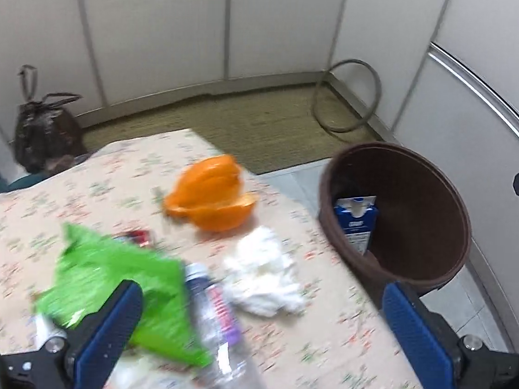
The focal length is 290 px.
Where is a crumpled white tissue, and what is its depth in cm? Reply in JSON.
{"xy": [263, 278], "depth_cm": 29.7}
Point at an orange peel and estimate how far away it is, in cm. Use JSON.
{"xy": [212, 199], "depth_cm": 34.4}
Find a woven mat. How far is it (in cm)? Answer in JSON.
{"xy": [256, 129], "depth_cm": 86.5}
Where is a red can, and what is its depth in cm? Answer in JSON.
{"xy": [138, 237], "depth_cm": 29.3}
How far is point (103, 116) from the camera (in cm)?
78.5
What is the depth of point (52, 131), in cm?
56.4
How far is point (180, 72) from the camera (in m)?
0.79
